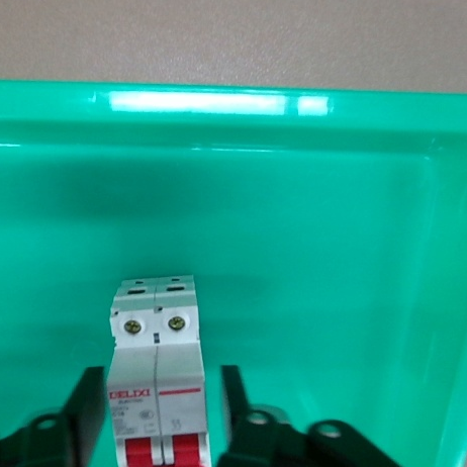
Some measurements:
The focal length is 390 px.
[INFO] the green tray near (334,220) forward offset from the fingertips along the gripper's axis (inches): 1.3
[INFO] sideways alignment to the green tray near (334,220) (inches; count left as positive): -3.2
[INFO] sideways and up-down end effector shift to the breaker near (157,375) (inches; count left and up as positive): [+0.0, +0.5]
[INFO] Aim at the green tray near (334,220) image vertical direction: up
